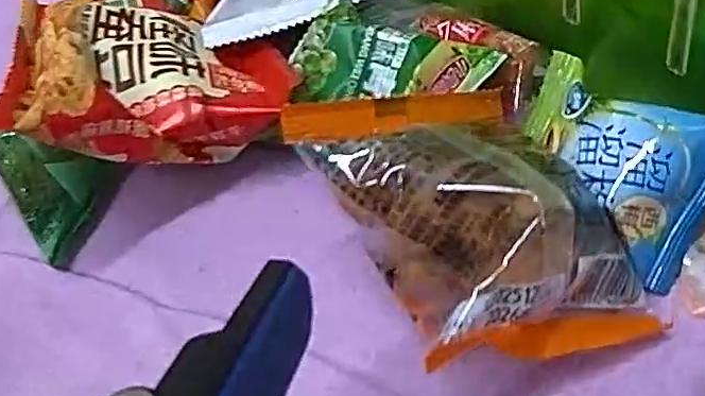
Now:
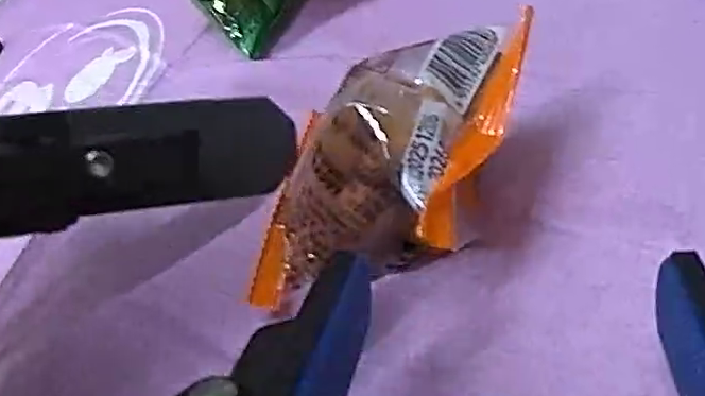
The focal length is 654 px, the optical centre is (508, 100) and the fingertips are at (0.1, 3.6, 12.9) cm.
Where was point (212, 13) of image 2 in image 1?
[12, 193]
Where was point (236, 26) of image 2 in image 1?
[34, 220]
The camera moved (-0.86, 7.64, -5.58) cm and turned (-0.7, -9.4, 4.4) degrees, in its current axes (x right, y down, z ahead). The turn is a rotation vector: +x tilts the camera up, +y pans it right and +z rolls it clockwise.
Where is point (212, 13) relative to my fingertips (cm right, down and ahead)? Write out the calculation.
In image 1: (12, 193)
Lens distortion: too large to triangulate
Depth ≈ 24.7 cm
Right of the camera ≈ -12.1 cm
Down from the camera ≈ -3.6 cm
Offset = (right, down, depth) - fingertips = (-12.1, -3.6, 24.7) - (0.1, 3.6, 12.9) = (-12.2, -7.2, 11.8) cm
Between the fingers? no
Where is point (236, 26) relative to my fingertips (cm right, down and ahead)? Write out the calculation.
In image 1: (34, 220)
Lens distortion: too large to triangulate
Depth ≈ 24.4 cm
Right of the camera ≈ -10.9 cm
Down from the camera ≈ -3.0 cm
Offset = (right, down, depth) - fingertips = (-10.9, -3.0, 24.4) - (0.1, 3.6, 12.9) = (-11.0, -6.6, 11.5) cm
Between the fingers? no
